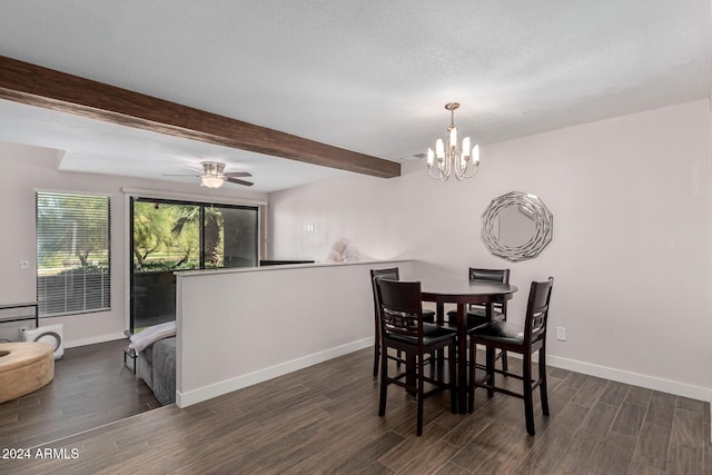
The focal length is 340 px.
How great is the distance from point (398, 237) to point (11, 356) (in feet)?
14.4

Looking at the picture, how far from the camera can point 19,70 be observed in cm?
208

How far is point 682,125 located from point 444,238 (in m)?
2.39

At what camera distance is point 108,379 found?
3645mm

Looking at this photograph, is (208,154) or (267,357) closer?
(267,357)

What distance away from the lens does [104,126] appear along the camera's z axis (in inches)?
123

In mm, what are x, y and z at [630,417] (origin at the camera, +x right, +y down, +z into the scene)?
(1991, 1309, 2445)

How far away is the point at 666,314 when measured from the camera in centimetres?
287

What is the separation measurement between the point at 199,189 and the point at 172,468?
5.26m

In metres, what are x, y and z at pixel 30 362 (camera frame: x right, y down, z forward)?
(-3.13, 1.20, 3.23)

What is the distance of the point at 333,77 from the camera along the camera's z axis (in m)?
2.34

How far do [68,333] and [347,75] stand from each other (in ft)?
17.7

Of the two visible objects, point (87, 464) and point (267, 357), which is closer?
point (87, 464)

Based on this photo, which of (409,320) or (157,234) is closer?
(409,320)

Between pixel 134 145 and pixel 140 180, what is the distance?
2.14m

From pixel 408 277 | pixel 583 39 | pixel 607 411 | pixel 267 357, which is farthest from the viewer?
pixel 408 277

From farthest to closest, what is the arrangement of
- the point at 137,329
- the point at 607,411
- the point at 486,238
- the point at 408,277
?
1. the point at 137,329
2. the point at 408,277
3. the point at 486,238
4. the point at 607,411

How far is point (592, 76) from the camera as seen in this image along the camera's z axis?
7.64 ft

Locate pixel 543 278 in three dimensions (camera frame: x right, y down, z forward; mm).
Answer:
(1992, 437, 3578)

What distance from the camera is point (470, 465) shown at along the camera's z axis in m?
1.93

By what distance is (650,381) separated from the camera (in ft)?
9.60

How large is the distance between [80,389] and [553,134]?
5.44 meters

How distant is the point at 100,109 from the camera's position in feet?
7.75
